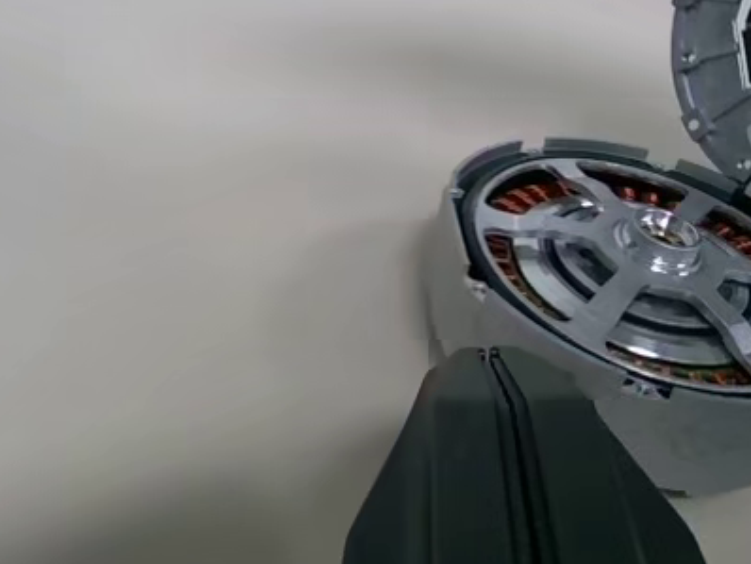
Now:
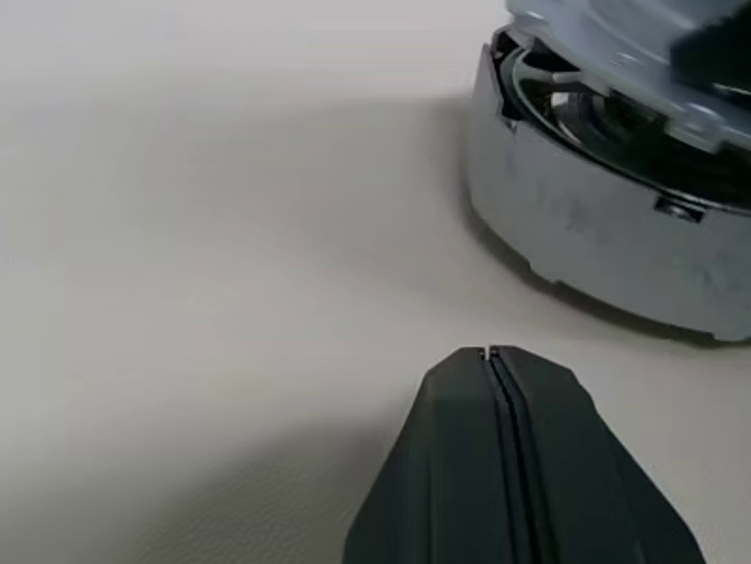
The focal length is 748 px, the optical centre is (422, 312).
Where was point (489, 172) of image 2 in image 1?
[457, 298]
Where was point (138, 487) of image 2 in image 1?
out of view
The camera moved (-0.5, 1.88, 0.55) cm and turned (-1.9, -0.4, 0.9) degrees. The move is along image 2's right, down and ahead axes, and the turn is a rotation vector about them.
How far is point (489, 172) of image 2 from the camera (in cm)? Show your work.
Match in image 1: (457, 298)
Lens distortion: small
Without the rotation = (457, 298) rotated by (1.9, 0.4, -0.9) degrees = (462, 273)
Disparity in y = 273 - 172 = 101 px
Pixels from centre = 273 - 312 = -39 px
Depth = (focal length × move down - pixels from centre × move ahead) / disparity = (748 × 1.88 - (-39) × 0.55) / 101 = (1406.24 - (-21.45)) / 101 = 1427.69 / 101 = 14.1 cm
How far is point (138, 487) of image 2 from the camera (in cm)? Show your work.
Match in image 1: out of view, so can't triangulate
Depth ≈ 10.1 cm
